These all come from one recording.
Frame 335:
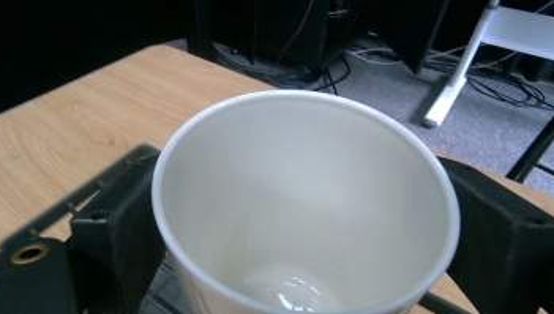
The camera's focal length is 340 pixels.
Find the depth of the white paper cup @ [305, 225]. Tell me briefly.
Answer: Close to 12.8cm.
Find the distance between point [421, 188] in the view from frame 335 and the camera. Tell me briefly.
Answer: Looks like 8.6cm.
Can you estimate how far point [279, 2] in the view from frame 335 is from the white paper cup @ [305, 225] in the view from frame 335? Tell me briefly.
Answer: approx 139.9cm
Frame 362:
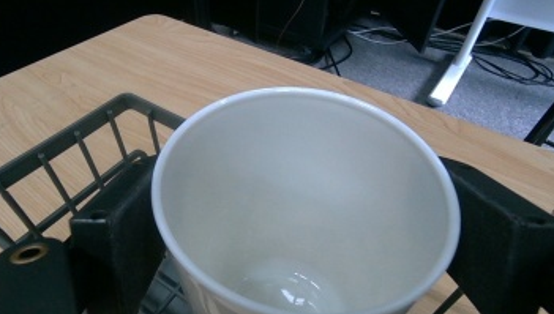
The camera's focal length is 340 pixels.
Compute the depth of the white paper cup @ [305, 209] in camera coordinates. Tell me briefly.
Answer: Depth: 12.4cm.
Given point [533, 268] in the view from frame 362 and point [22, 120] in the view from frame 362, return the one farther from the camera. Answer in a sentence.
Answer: Point [22, 120] in the view from frame 362 is more distant.
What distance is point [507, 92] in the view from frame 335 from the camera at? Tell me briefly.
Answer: Somewhere near 173.8cm.
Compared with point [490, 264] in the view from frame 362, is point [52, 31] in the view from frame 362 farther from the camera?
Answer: Yep.
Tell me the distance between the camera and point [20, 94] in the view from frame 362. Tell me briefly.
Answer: About 35.0cm from the camera.
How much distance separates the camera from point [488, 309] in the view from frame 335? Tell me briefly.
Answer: Somewhere near 7.3cm.
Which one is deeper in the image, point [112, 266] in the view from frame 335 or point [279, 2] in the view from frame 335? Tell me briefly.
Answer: Probably point [279, 2] in the view from frame 335.
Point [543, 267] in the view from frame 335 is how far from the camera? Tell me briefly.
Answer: Looks like 6.8cm.
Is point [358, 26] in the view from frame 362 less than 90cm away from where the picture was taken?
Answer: Nope.
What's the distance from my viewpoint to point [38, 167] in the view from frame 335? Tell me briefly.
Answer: 32.3cm or so.
